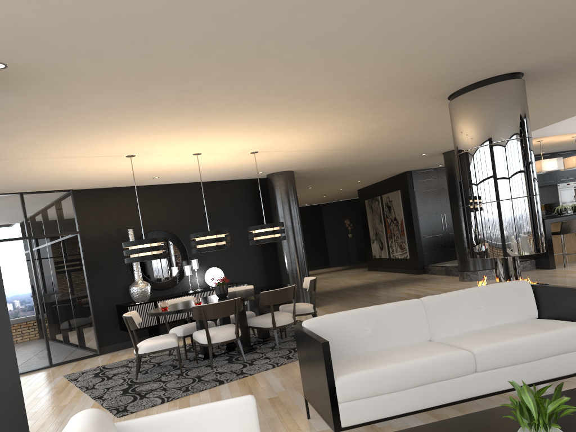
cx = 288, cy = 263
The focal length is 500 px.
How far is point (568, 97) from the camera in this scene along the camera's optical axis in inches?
262

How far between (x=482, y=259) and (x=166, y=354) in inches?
259

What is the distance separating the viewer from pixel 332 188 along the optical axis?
14.8 meters

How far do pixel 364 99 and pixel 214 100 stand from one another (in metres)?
1.65

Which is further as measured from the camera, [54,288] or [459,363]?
[54,288]

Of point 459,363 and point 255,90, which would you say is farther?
point 255,90

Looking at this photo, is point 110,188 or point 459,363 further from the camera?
point 110,188

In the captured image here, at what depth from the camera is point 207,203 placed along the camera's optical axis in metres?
9.37

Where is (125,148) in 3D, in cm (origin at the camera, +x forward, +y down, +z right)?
(574, -133, -188)

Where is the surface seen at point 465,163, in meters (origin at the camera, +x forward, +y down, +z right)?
(5.44, -1.10, 1.94)

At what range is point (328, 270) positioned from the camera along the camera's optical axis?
64.7 ft

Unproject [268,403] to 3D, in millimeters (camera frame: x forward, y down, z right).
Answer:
(4423, 1242, -178)

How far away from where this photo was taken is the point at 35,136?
15.5ft

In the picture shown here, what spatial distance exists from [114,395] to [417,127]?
538 centimetres

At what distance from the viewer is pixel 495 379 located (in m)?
3.32

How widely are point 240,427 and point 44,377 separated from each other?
5938 millimetres

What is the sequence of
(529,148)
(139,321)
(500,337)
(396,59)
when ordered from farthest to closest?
1. (139,321)
2. (529,148)
3. (396,59)
4. (500,337)

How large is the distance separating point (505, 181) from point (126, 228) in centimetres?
605

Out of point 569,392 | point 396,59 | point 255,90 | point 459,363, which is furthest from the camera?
point 255,90

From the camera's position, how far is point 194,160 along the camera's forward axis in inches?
279

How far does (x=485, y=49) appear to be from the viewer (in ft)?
13.6

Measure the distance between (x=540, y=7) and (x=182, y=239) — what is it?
22.5 feet

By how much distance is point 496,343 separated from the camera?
10.9 feet
